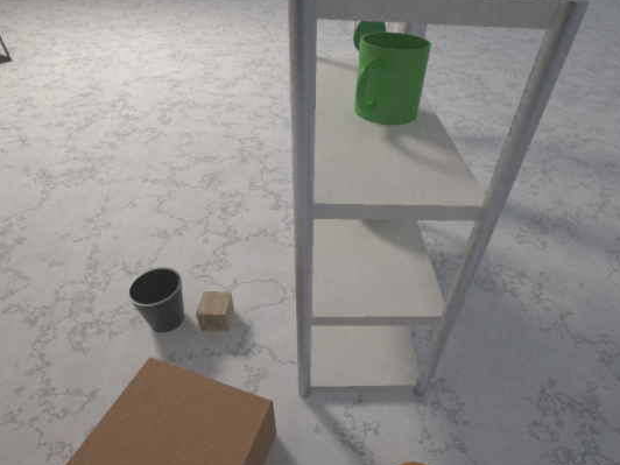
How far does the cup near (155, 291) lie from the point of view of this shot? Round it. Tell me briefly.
Looks like 0.58 m.
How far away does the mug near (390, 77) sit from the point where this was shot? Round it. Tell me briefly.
Estimated at 0.37 m.
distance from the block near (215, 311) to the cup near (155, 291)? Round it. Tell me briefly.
0.10 m or so.
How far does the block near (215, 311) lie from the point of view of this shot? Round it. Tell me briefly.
Somewhere near 0.55 m.
